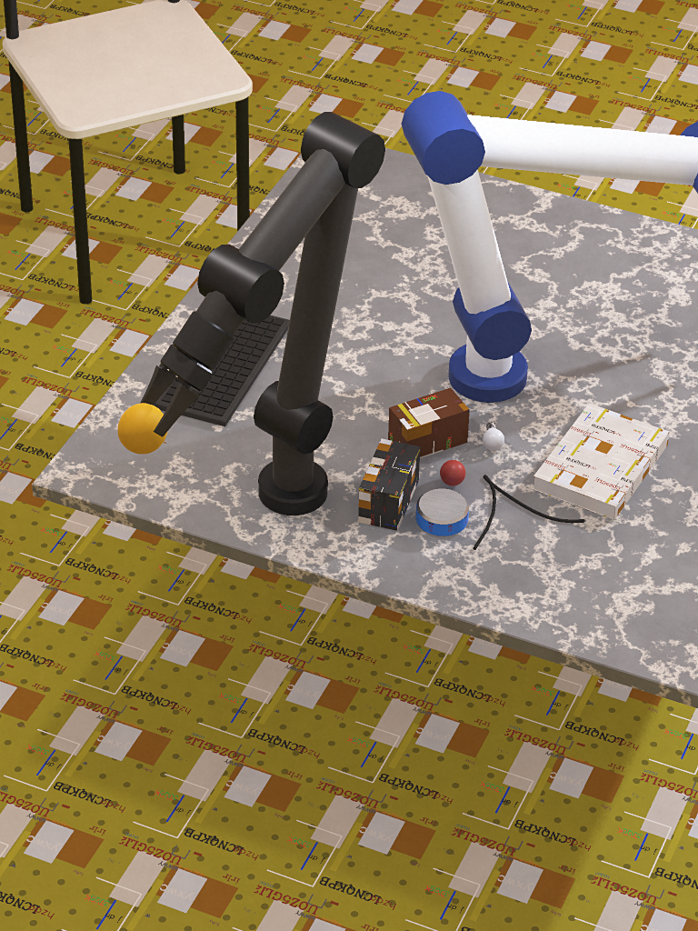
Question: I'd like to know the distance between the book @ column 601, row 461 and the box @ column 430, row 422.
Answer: roughly 0.9 feet

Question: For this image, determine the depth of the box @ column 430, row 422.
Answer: roughly 13.5 feet

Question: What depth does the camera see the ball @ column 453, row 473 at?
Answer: roughly 13.3 feet

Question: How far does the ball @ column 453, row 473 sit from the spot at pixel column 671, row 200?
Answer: roughly 6.4 feet

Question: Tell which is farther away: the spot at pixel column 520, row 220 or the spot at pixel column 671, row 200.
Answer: the spot at pixel column 671, row 200

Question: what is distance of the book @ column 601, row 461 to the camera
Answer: roughly 13.5 feet

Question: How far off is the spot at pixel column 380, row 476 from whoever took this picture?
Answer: roughly 13.1 feet

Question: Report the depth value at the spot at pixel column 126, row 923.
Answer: roughly 13.7 feet

